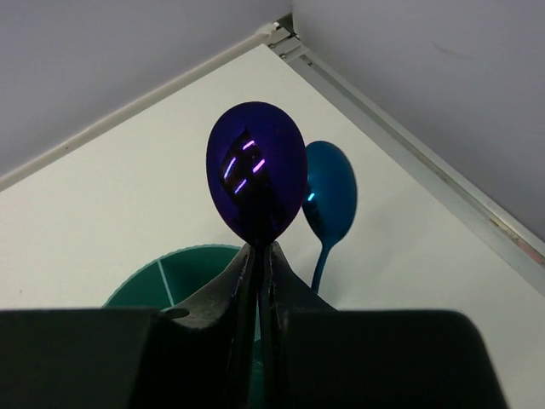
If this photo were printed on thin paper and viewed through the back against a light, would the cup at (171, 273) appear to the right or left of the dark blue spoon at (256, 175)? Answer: right
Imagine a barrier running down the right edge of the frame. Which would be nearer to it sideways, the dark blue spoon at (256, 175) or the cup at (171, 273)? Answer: the dark blue spoon
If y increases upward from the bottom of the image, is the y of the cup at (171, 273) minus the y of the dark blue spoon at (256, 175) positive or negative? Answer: negative
